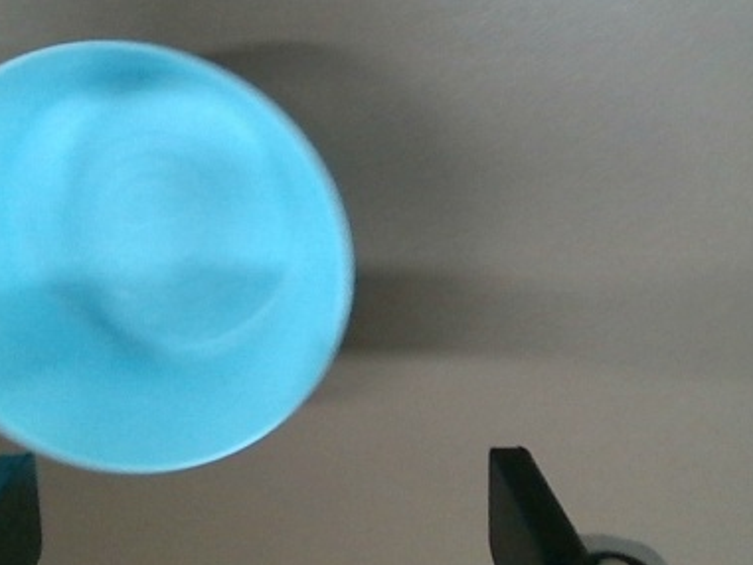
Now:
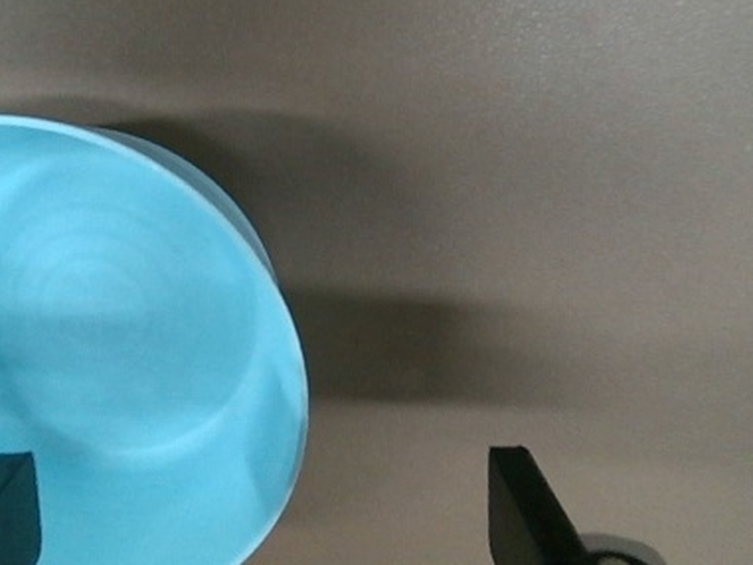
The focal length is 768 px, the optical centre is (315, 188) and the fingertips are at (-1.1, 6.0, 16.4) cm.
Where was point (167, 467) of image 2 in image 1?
[221, 354]
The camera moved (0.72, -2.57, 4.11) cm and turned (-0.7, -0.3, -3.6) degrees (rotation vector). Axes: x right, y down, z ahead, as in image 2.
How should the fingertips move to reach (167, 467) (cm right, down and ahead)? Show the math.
Same point in image 1: (221, 354)
Lens distortion: small
Corrected for the turn = (221, 354) rotated by (0.7, 0.3, 3.6) degrees = (215, 338)
Parallax in y = 338 − 467 = -129 px
Pixels from centre = 338 − 188 = 150 px
Depth = (focal length × move down − pixels from centre × move ahead) ÷ parallax = (768 × (-2.57) − 150 × 4.11) ÷ (-129) = (-1973.76 − 616.5) ÷ (-129) = -2590.26 ÷ (-129) = 20.1 cm
Right of the camera = (x − centre x) × depth ÷ focal length = (167 − 315) × 20.1 ÷ 768 = -3.9 cm
Down from the camera = (y − centre y) × depth ÷ focal length = (467 − 188) × 20.1 ÷ 768 = 7.3 cm
Offset = (right, down, depth) − fingertips = (-3.9, 7.3, 20.1) − (-1.1, 6.0, 16.4) = (-2.8, 1.3, 3.7) cm
Between the fingers? no
